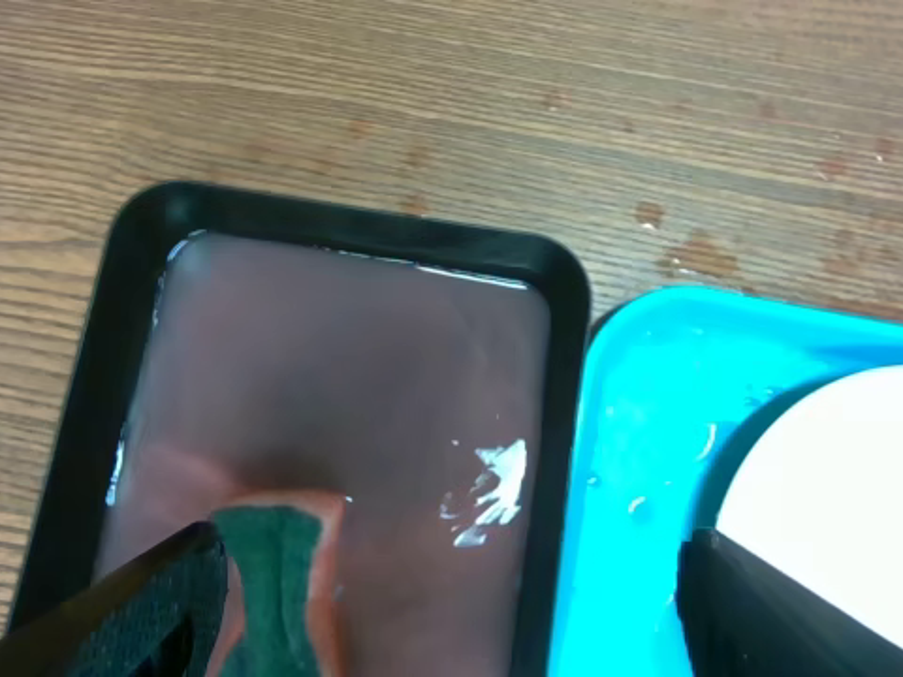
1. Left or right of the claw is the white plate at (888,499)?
right
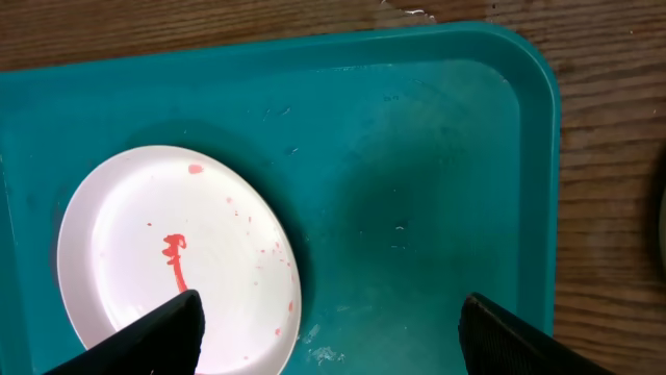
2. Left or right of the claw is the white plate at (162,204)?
left
